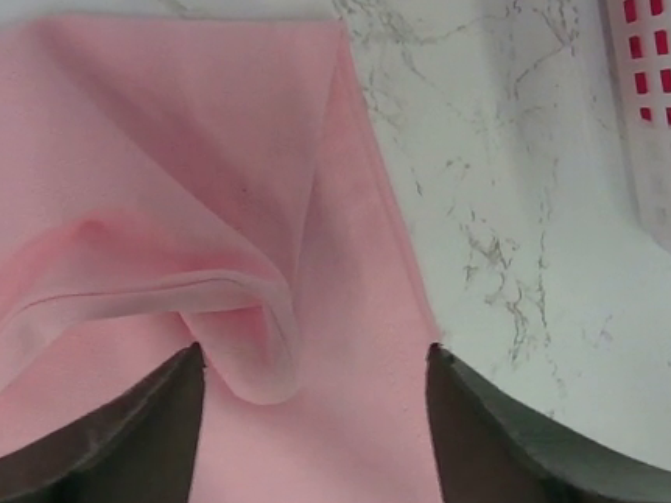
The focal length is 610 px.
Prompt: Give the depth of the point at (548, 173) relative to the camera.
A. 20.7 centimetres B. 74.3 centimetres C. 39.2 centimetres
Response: A

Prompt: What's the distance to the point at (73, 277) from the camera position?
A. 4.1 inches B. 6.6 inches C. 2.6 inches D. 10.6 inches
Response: B

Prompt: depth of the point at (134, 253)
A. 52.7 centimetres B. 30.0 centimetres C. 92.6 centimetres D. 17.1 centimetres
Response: D

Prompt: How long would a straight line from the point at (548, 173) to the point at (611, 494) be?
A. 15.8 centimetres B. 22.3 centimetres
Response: A

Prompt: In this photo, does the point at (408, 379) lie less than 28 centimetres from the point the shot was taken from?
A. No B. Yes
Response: B

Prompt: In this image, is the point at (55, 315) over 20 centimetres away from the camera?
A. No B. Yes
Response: A

